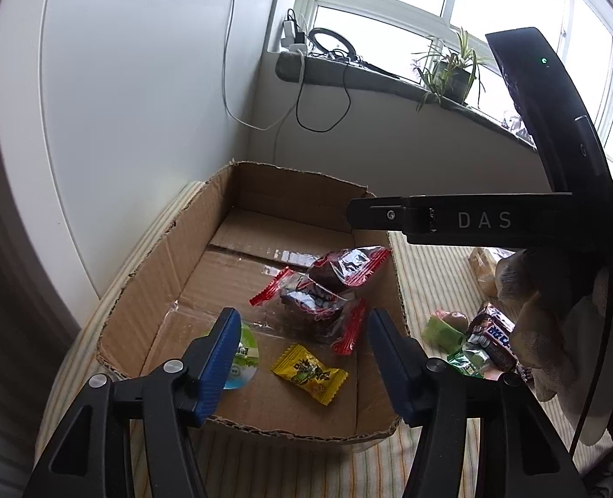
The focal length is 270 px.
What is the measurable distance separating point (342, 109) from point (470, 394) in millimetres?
697

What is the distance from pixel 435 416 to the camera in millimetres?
54

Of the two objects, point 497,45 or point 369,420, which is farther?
point 369,420

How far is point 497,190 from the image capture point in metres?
0.713

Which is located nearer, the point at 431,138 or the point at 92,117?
the point at 92,117

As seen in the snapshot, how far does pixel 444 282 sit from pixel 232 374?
264 mm

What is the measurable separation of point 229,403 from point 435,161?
76.3 centimetres

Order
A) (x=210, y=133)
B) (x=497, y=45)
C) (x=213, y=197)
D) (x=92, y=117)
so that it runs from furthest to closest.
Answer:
(x=210, y=133) > (x=213, y=197) > (x=92, y=117) > (x=497, y=45)

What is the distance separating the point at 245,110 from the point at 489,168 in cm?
72.0

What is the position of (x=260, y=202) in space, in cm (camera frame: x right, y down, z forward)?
(-5.5, -5.6, 32.0)

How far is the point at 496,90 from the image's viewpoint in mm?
1100

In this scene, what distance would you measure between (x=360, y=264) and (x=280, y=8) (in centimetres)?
72.6

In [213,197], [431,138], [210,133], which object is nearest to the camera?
[213,197]

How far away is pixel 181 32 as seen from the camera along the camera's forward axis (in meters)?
0.205

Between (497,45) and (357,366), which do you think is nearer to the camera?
(497,45)

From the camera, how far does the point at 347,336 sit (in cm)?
19.3

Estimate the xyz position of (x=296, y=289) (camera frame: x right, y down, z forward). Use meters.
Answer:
(-0.008, 0.031, 0.212)

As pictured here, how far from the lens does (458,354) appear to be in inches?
8.71

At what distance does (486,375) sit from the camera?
0.203m

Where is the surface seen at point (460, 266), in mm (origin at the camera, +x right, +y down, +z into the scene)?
(213, 26, 335)

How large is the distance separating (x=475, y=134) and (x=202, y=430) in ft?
2.820

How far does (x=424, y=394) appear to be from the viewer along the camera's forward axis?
6.8 centimetres

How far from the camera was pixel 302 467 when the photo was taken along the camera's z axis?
0.433 feet
